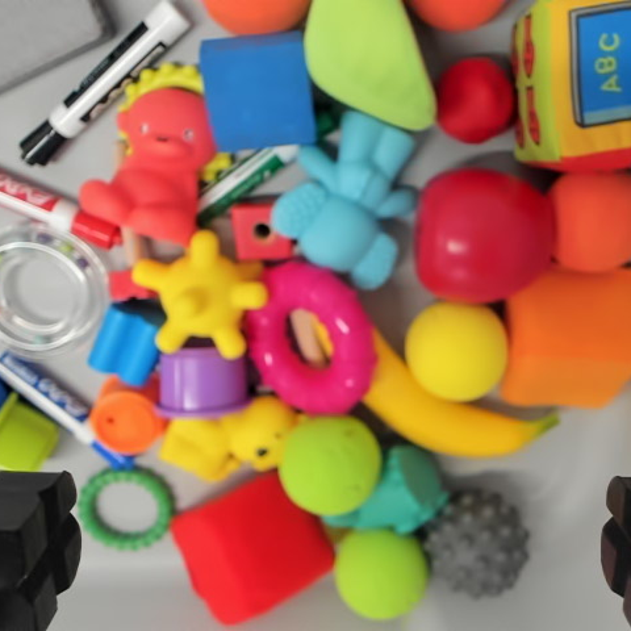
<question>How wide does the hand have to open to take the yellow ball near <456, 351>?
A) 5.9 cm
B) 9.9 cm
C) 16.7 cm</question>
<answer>A) 5.9 cm</answer>
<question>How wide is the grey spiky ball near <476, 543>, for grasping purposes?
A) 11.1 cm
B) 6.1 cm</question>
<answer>B) 6.1 cm</answer>
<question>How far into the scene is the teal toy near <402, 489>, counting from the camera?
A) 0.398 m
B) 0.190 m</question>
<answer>A) 0.398 m</answer>
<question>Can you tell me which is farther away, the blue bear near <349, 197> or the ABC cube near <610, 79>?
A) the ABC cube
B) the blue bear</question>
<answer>B) the blue bear</answer>
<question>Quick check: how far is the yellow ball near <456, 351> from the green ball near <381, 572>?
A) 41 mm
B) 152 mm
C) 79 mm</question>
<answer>B) 152 mm</answer>
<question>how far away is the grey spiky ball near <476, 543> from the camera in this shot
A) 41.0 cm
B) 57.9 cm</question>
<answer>A) 41.0 cm</answer>
